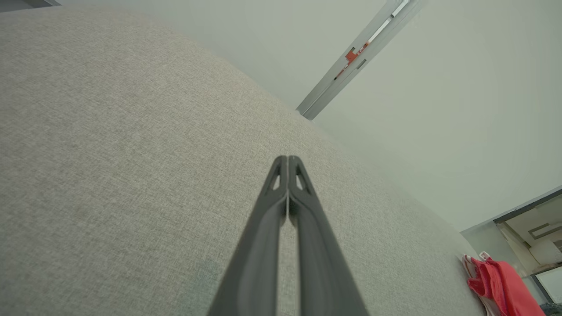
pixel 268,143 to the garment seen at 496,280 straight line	0.485 meters
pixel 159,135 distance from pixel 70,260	0.114 meters
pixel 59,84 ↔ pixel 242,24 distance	0.550 meters
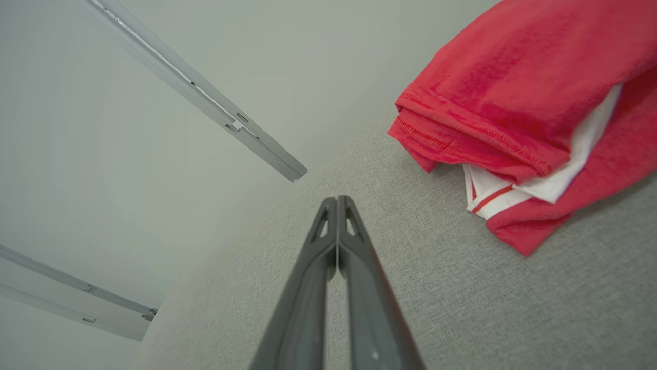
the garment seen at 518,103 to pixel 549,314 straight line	0.125 meters
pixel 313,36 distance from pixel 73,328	1.180 meters
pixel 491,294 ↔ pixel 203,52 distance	0.730 meters
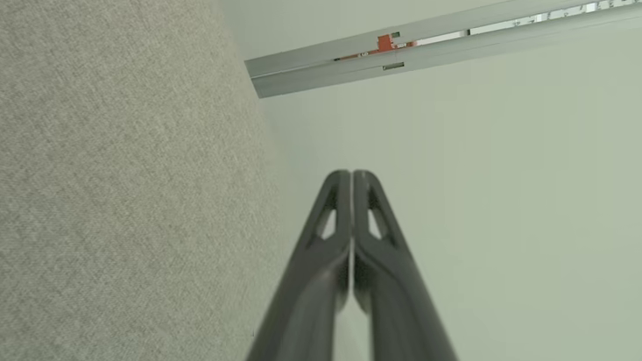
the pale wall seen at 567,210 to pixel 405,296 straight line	0.891 meters
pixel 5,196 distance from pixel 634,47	0.808 meters
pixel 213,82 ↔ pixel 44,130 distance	0.161 meters
